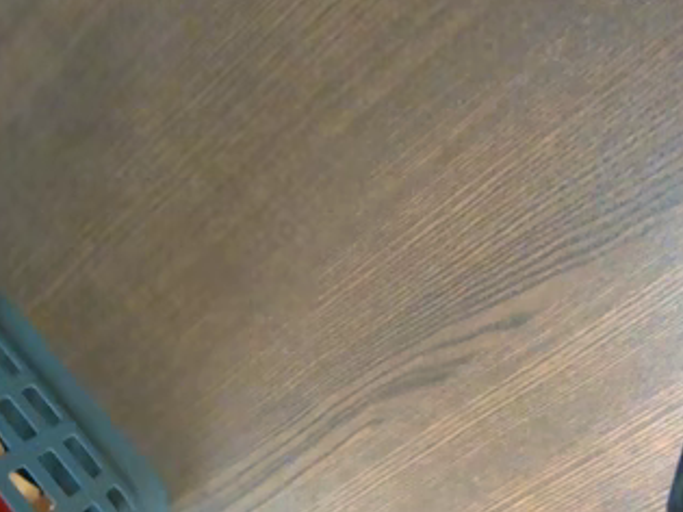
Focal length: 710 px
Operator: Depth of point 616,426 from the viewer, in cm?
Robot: 35.6cm
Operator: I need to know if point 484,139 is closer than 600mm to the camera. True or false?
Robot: true
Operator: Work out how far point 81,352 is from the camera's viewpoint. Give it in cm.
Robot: 42.6cm
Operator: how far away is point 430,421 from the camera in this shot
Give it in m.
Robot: 0.379m
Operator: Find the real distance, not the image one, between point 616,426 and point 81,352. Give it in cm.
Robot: 30.3cm
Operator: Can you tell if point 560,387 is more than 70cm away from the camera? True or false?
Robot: false
